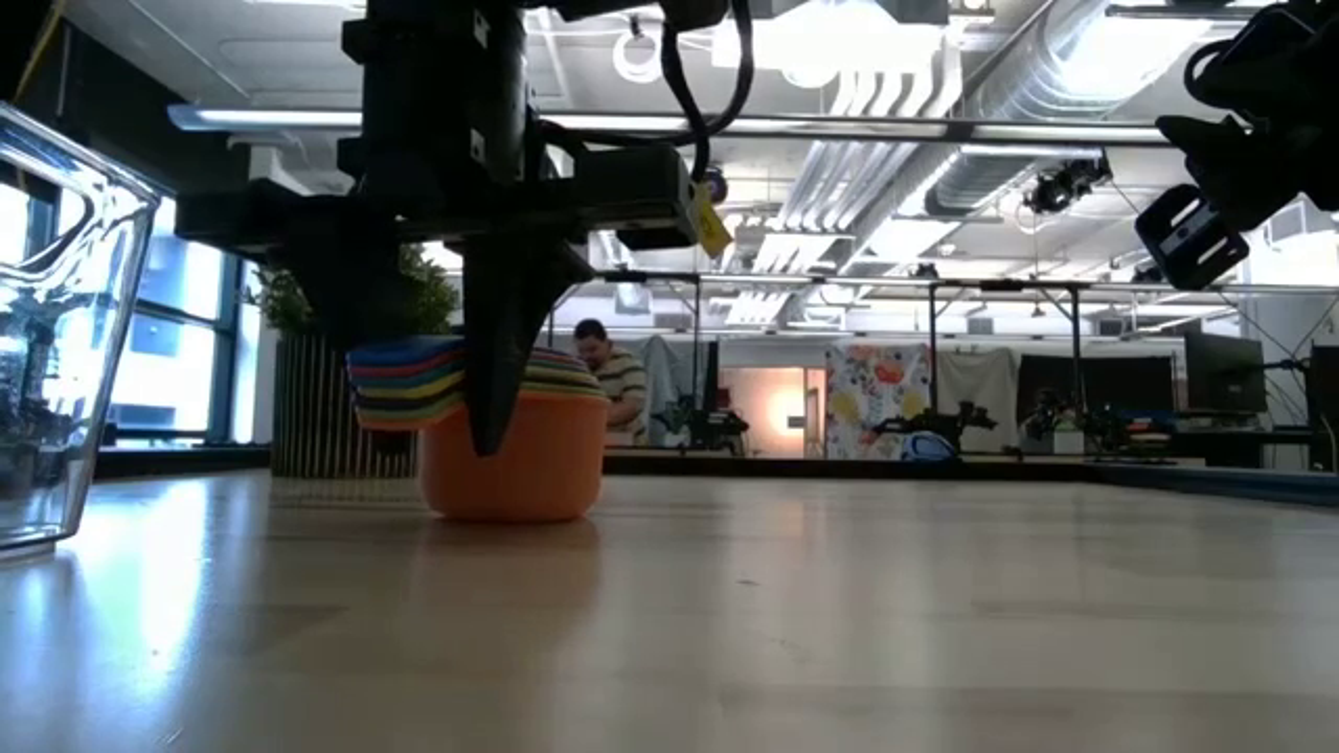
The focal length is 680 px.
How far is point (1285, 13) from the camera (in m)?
0.346
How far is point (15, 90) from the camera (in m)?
0.372
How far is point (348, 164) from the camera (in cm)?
22.7
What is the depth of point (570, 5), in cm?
24.1
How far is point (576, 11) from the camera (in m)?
0.246
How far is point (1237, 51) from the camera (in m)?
0.367
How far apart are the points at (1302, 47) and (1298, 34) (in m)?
0.047
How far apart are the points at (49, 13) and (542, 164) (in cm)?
32.3
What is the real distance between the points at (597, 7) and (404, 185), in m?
0.095
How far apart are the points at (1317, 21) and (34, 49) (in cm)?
66.6
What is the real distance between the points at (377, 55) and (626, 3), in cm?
8.8
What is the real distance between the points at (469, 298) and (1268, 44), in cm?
42.6
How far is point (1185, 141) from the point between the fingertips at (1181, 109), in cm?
1.5
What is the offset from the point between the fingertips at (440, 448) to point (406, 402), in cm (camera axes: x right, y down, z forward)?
-1.5, -1.6, 0.8
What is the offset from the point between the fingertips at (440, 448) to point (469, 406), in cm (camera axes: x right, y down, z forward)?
1.4, -1.5, -1.2
